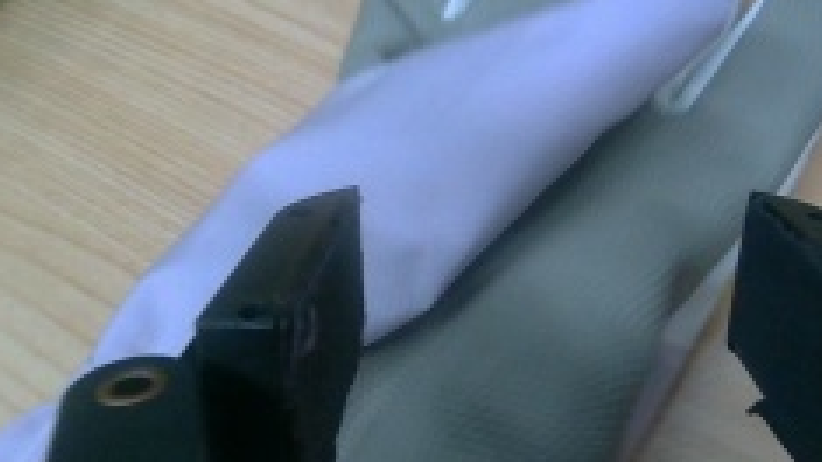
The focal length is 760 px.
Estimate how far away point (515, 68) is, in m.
0.135
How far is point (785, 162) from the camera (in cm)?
15.4
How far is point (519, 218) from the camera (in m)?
0.142
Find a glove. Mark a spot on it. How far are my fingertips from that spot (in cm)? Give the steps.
Where the fingertips would meet: at (534, 260), depth ≈ 11.2 cm
Glove: at (540, 19), depth ≈ 13.7 cm
Ahead = object depth - fingertip depth = 13.7 - 11.2 = 2.5 cm
Right of the fingertips ≈ 0.3 cm
Down from the fingertips ≈ -4.2 cm
Straight-line distance = sqrt(ahead^2 + right^2 + down^2) = sqrt(2.5^2 + 0.3^2 + (-4.2)^2) = 4.9 cm
